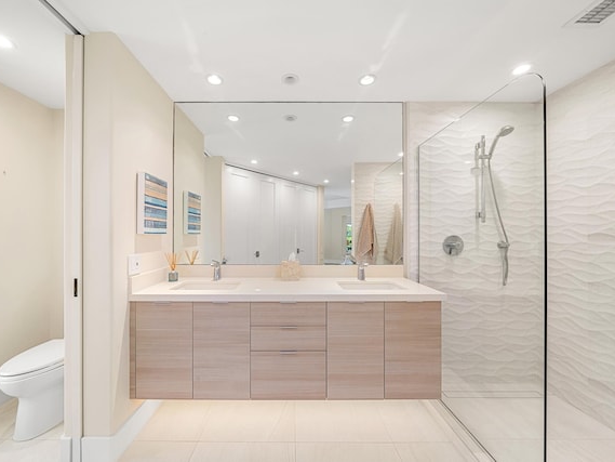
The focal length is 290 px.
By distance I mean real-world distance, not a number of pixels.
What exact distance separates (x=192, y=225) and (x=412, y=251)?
5.70 ft

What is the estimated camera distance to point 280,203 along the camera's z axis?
2.36 m

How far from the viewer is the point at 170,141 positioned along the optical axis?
7.12ft

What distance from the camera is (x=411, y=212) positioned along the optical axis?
2284 mm

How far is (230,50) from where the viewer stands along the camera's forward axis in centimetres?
161

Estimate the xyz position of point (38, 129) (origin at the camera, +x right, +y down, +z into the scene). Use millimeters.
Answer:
(-2129, -802, 2209)

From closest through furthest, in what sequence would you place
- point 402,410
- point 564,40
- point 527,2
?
1. point 527,2
2. point 564,40
3. point 402,410

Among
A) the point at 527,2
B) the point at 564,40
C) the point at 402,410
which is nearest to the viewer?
the point at 527,2

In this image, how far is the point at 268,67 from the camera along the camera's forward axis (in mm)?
1789

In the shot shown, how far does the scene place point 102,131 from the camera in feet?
4.85

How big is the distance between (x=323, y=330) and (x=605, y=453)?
5.48 feet

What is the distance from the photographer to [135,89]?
169cm

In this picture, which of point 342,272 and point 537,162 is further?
point 342,272

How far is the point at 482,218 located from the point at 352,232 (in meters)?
0.88

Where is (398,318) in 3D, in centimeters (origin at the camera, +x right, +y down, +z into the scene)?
(52, 51, 170)

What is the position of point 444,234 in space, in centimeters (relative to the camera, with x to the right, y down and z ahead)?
(96, 2, 208)

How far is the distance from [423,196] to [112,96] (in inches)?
82.8

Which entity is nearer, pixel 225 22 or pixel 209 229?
pixel 225 22

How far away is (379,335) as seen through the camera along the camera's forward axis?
66.4 inches

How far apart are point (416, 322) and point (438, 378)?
0.33 meters

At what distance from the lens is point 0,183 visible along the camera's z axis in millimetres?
1935

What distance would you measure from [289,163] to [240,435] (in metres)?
1.91

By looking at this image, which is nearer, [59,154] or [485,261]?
[485,261]
